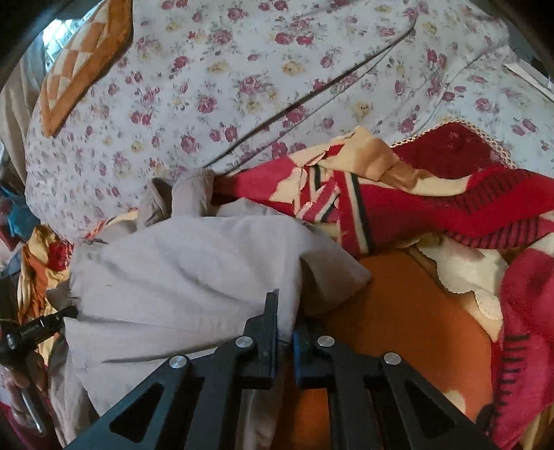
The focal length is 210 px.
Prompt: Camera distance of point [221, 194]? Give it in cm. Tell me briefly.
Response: Depth: 26.0 cm.

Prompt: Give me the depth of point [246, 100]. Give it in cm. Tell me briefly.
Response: 22.2 cm or so.

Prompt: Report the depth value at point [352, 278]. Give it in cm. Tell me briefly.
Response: About 13.0 cm from the camera.

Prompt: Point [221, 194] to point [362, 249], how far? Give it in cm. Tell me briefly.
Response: Somewhere around 18.7 cm.

